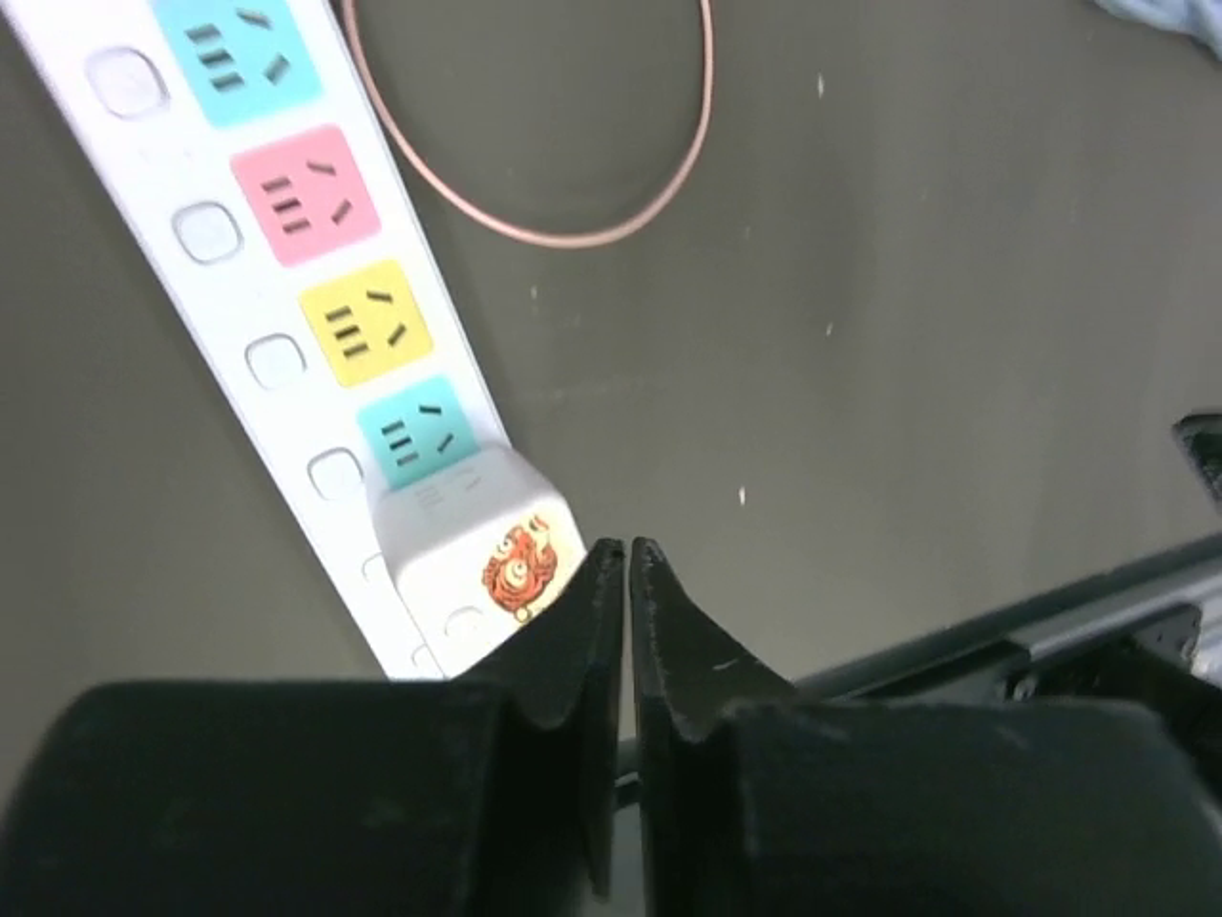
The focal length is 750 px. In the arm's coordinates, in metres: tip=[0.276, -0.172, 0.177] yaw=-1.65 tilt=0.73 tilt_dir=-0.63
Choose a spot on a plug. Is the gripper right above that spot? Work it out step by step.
Plug: pixel (482, 539)
Going straight down, the gripper lands at: (470, 426)
Offset right in the image ≈ -0.011 m
Offset up in the image ≈ -0.022 m
Image right, in the arm's axes = (cos(yaw), sin(yaw)) = (cos(-1.65), sin(-1.65)) = (-0.079, -0.997)
Image up, in the arm's axes = (-sin(yaw), cos(yaw)) = (0.997, -0.079)
Move = offset right * image right + offset up * image up = -0.011 * (-0.079, -0.997) + (-0.022) * (0.997, -0.079) = (-0.021, 0.013) m
Goal = tip + move = (0.276, -0.172) + (-0.021, 0.013) = (0.255, -0.159) m
Length of the move = sqrt((-0.021)^2 + 0.013^2) = 0.025 m
Lined up (within 0.02 m)? 0.025 >= 0.02, so no
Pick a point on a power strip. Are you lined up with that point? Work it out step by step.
Power strip: pixel (222, 119)
Going straight down, the gripper lands at: (470, 426)
Offset right in the image ≈ -0.067 m
Offset up in the image ≈ 0.098 m
Image right, in the arm's axes = (cos(yaw), sin(yaw)) = (cos(-1.65), sin(-1.65)) = (-0.079, -0.997)
Image up, in the arm's axes = (-sin(yaw), cos(yaw)) = (0.997, -0.079)
Move = offset right * image right + offset up * image up = -0.067 * (-0.079, -0.997) + 0.098 * (0.997, -0.079) = (0.103, 0.059) m
Goal = tip + move = (0.276, -0.172) + (0.103, 0.059) = (0.379, -0.113) m
Length of the move = sqrt(0.103^2 + 0.059^2) = 0.119 m
Lined up (within 0.02 m)? 0.119 >= 0.02, so no
